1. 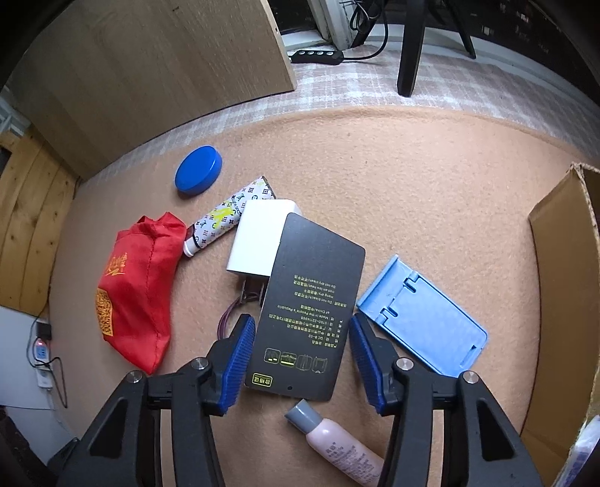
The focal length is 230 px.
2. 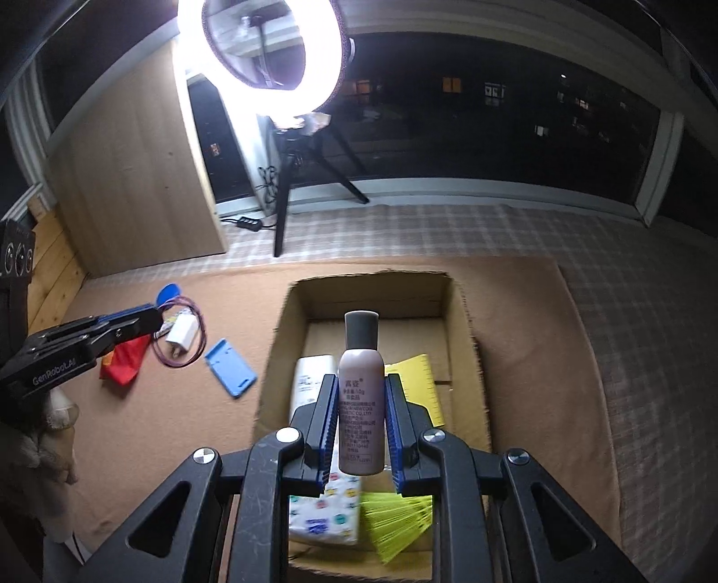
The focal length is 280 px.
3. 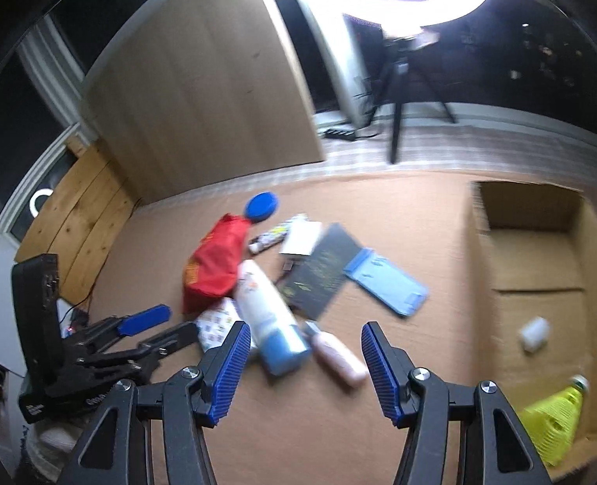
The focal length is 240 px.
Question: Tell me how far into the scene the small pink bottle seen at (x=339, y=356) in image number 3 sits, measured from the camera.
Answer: Roughly 18.1 centimetres from the viewpoint.

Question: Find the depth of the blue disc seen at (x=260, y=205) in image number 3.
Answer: Depth: 35.3 centimetres.

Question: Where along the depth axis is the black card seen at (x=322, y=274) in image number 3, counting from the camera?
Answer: Around 24.4 centimetres.

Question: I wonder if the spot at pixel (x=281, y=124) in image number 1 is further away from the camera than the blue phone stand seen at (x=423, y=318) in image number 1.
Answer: Yes.

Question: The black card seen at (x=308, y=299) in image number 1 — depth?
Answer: It's roughly 12.0 centimetres from the lens.

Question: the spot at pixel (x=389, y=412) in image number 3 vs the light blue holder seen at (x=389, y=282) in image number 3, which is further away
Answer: The light blue holder seen at (x=389, y=282) in image number 3 is farther.

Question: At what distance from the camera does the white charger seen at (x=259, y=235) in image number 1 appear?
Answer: That's 12.9 centimetres.

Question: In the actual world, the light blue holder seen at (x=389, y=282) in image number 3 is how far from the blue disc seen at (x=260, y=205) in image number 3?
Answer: They're about 21.9 centimetres apart.

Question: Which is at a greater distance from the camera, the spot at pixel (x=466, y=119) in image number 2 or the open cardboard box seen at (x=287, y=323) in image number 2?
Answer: The spot at pixel (x=466, y=119) in image number 2, it's more distant.

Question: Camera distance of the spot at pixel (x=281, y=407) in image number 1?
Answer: About 12.0 centimetres.

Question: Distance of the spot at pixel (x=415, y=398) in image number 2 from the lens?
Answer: 24.5 centimetres.

